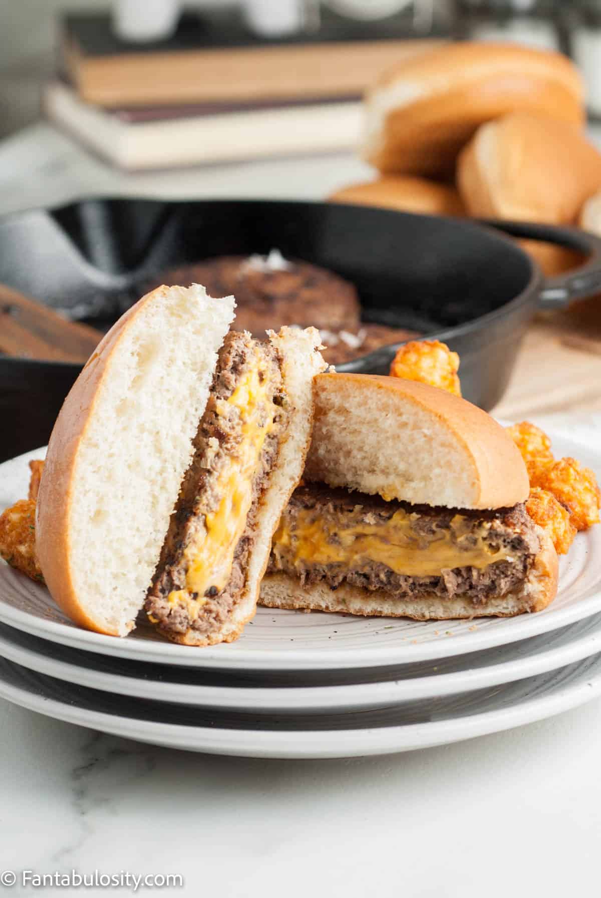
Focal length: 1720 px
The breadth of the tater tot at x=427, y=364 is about 2 centimetres.
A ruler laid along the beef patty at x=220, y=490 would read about 9 centimetres.
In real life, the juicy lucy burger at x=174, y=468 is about 10 centimetres long.
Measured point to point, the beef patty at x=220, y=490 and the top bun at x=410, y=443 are 6 centimetres apart.
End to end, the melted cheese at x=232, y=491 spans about 8 centimetres.
